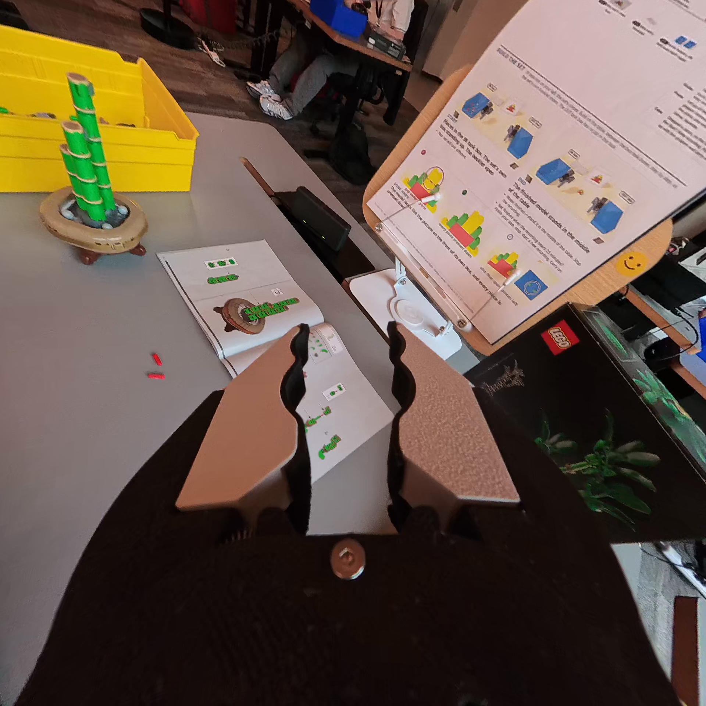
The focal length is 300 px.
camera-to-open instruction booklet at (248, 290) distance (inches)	18.2
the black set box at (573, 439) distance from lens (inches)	10.6
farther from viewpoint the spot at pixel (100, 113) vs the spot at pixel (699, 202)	spot at pixel (699, 202)
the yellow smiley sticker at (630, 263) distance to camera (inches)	12.7
